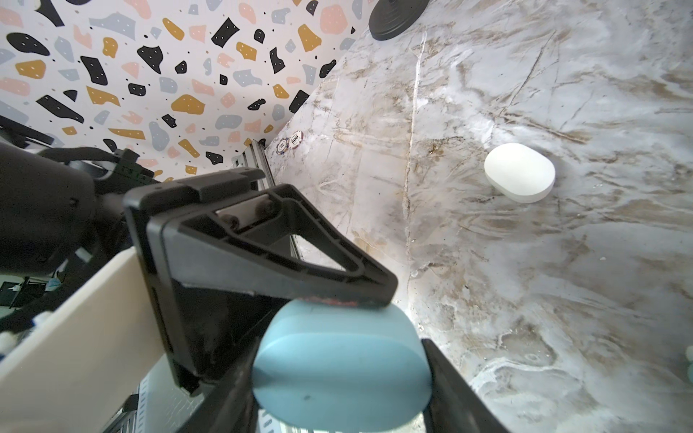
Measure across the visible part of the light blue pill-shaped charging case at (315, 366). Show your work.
True span ≈ 5.5 cm
Edge pixels: (253, 364), (430, 370)
Apparent span = √((430 - 253)² + (370 - 364)²) = 177 px
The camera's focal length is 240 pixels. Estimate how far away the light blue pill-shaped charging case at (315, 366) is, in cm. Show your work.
Depth = focal length · true span / apparent span = 240 · 5.5 / 177 = 7.5 cm
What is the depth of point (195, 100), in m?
0.525
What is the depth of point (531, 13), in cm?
29.3
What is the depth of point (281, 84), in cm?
56.9
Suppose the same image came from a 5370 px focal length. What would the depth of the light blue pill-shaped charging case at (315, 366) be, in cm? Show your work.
Depth = focal length · true span / apparent span = 5370 · 5.5 / 177 = 166.9 cm
